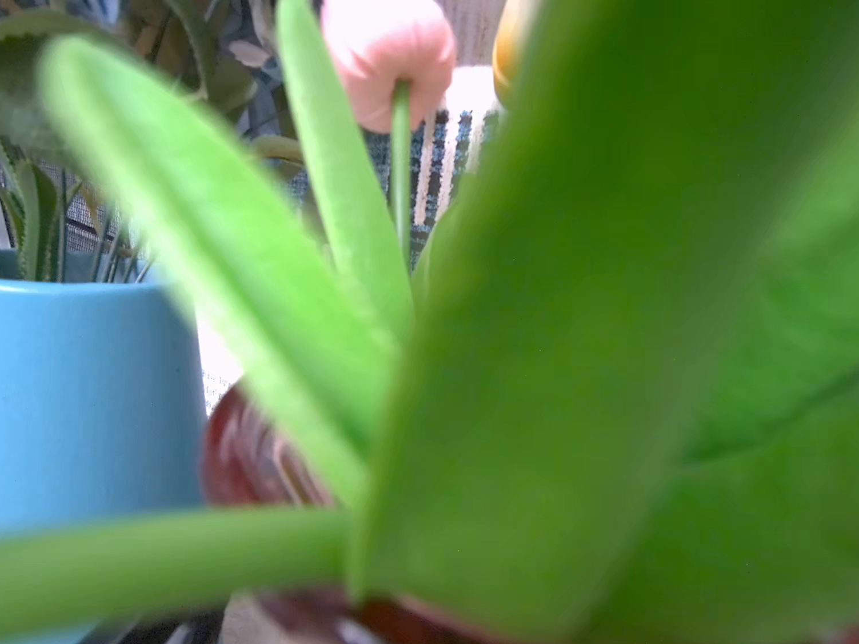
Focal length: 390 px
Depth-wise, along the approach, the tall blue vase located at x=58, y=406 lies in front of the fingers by 3.1 centimetres.
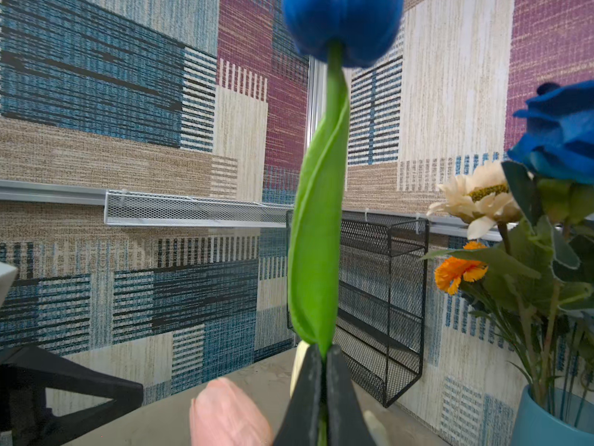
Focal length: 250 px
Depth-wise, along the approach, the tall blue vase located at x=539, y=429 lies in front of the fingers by 7.0 centimetres.
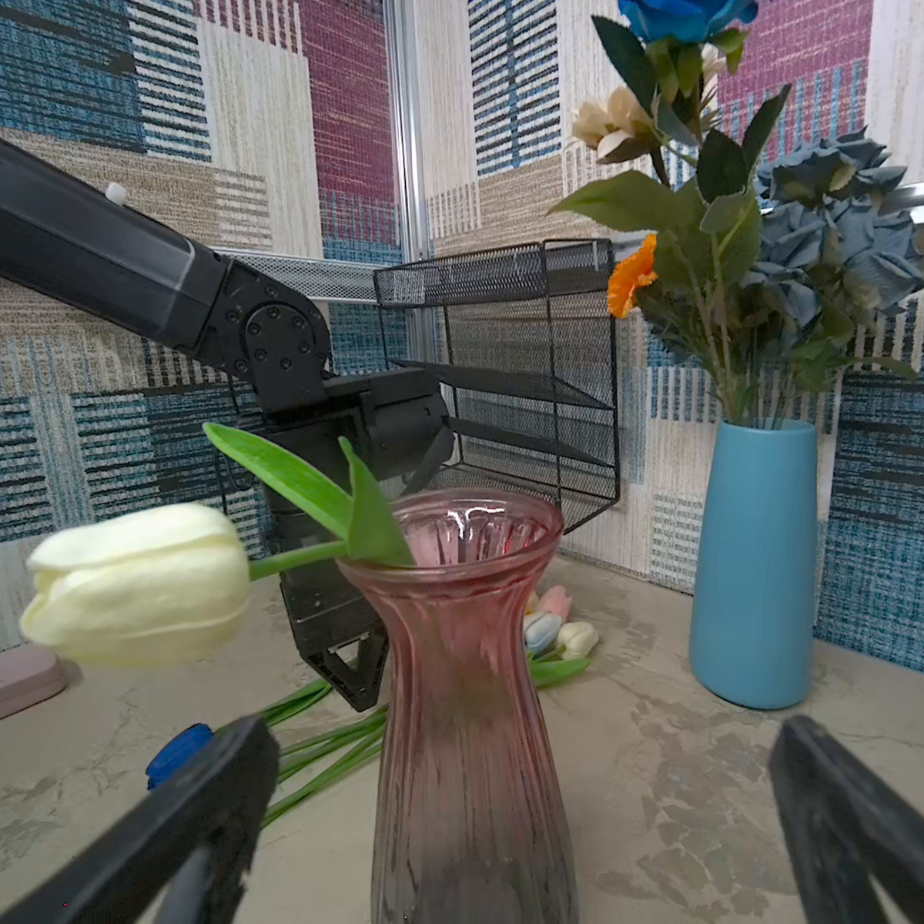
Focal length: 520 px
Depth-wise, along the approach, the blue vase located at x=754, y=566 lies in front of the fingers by 26.0 centimetres.
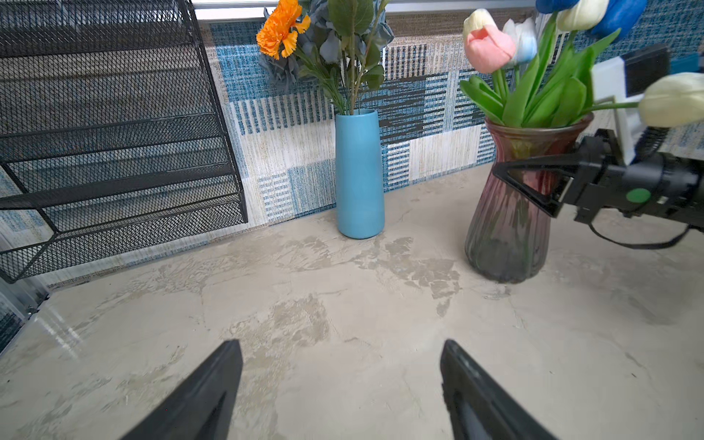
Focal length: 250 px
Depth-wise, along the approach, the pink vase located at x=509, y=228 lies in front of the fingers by 22.3 centimetres.
